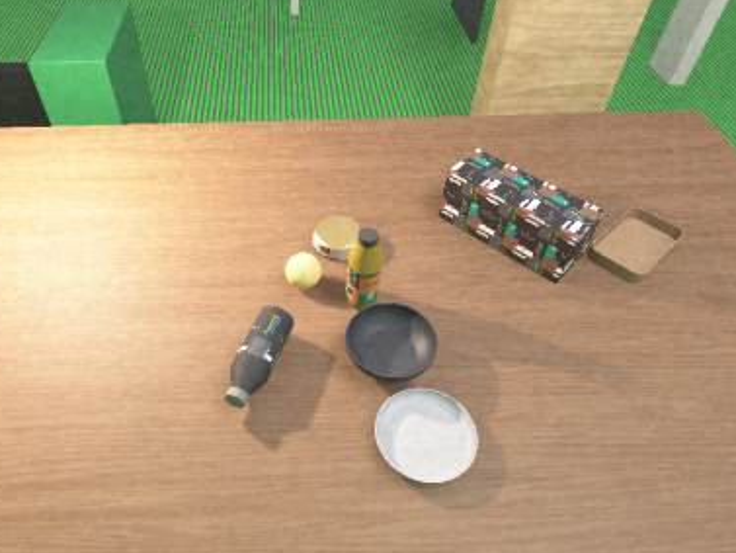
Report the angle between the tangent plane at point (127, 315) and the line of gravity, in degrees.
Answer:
90°
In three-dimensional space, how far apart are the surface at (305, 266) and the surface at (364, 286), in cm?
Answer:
10.0 cm
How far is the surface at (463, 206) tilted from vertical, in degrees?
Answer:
0°
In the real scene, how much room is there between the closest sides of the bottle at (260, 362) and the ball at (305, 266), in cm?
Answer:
7.4 cm
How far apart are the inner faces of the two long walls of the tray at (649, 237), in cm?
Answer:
9.3 cm
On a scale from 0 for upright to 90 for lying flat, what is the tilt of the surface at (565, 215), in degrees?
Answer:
90°
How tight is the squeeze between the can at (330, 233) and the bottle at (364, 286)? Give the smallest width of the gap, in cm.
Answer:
6.0 cm
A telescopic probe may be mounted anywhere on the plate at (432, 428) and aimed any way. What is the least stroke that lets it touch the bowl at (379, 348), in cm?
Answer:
1.1 cm
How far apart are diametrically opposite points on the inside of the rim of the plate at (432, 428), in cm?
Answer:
12.9 cm
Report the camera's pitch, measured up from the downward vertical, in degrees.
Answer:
43°
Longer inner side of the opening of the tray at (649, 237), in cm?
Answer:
16.2 cm
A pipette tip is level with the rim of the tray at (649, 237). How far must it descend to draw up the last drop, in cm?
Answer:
2.4 cm
